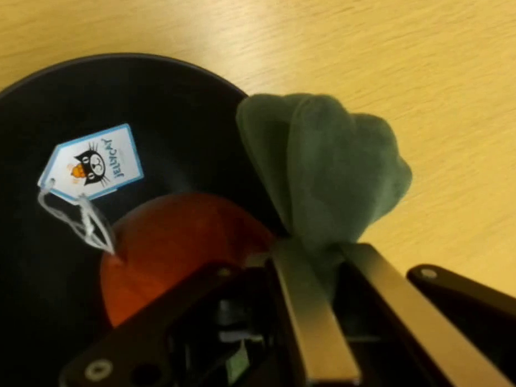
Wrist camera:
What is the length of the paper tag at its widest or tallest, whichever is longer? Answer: It's 5.3 centimetres long.
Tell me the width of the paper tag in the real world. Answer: roughly 3.4 centimetres
